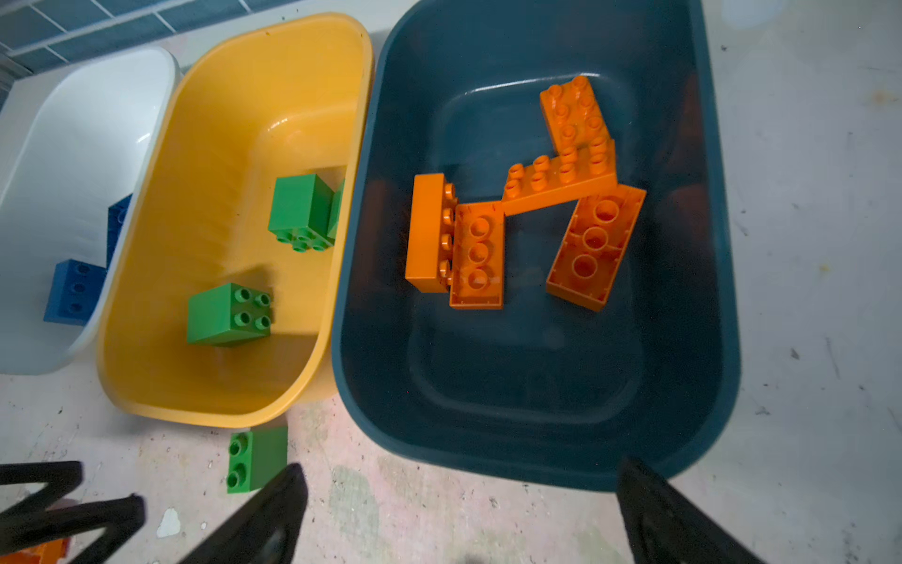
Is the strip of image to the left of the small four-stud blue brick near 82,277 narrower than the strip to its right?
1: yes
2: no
1: yes
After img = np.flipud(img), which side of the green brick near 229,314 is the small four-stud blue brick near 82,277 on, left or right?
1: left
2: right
1: left
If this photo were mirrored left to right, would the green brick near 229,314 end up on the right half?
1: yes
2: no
1: yes
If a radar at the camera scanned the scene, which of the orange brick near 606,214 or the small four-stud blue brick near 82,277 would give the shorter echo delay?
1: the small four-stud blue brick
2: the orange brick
2: the orange brick
